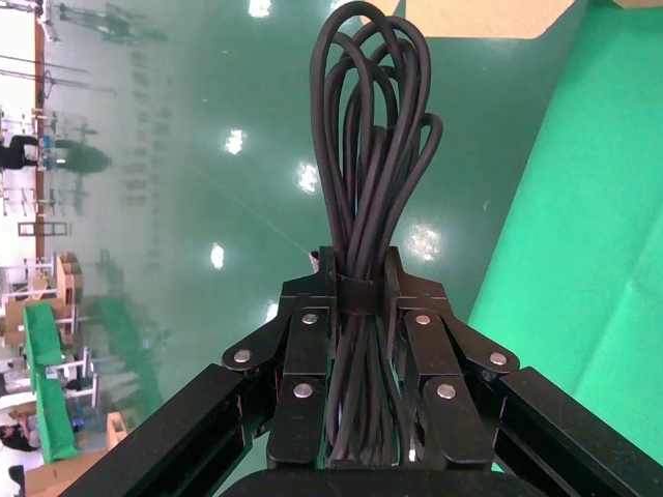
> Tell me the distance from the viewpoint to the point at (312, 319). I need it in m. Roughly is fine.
I'd estimate 0.12 meters.
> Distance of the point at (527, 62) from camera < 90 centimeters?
Yep.
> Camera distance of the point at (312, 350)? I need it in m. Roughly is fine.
That's 0.11 meters.
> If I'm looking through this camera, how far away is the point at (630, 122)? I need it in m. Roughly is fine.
0.34 meters.
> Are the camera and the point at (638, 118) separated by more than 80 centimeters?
Nope.
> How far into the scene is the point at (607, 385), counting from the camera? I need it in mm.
Approximately 362 millimeters.
